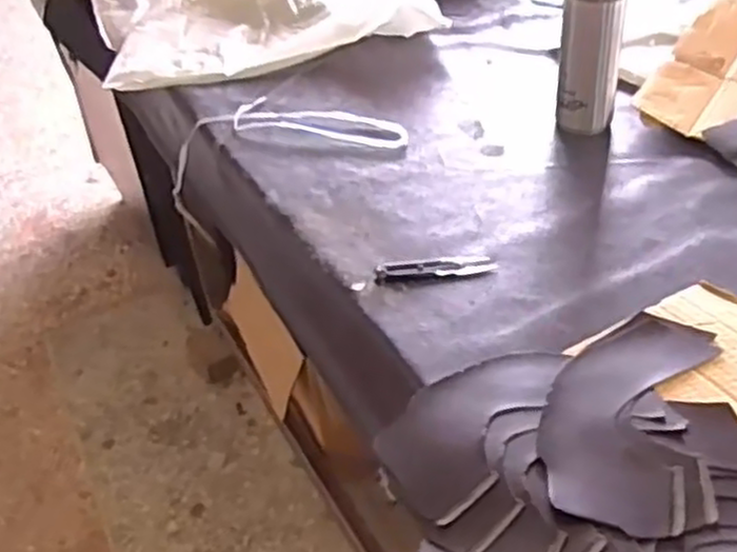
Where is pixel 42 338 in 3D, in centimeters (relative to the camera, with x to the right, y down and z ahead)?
(-69.0, 13.3, 175.1)

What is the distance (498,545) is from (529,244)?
308 mm

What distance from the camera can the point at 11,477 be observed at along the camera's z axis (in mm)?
1512

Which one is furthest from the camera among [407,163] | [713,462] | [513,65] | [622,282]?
[513,65]

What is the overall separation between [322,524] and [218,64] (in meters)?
0.763

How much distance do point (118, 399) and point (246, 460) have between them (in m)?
0.323

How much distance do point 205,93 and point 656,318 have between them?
630 millimetres

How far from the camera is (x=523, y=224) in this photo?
2.375 feet

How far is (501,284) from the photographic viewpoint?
0.656m

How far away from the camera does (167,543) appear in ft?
4.444

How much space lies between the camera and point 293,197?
0.784 m

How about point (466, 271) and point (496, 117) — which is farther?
point (496, 117)

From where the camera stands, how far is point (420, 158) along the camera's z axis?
82.7cm

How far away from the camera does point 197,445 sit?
4.953 feet

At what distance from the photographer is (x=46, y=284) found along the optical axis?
193.9 cm

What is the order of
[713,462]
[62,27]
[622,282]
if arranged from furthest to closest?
[62,27] > [622,282] > [713,462]

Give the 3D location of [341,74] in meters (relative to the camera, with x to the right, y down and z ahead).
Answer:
(-0.031, -0.254, 0.993)

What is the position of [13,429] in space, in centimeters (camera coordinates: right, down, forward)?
(-68.4, 29.7, 159.9)

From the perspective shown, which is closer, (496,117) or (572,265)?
(572,265)

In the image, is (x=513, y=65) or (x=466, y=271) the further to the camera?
(x=513, y=65)

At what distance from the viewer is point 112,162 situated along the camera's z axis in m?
2.073

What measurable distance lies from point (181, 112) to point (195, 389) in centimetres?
72.0

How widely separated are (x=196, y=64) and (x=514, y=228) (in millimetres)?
525
